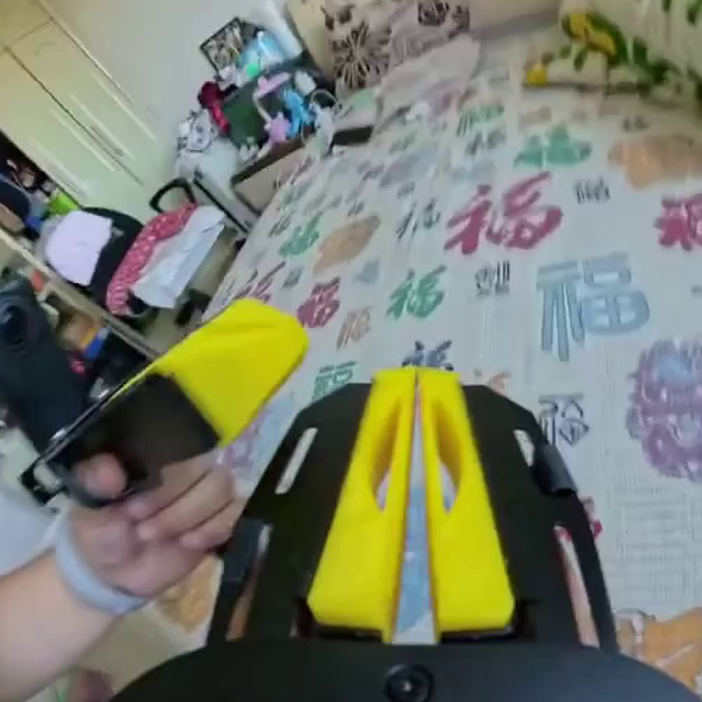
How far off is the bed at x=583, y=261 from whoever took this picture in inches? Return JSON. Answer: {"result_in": 16.1}
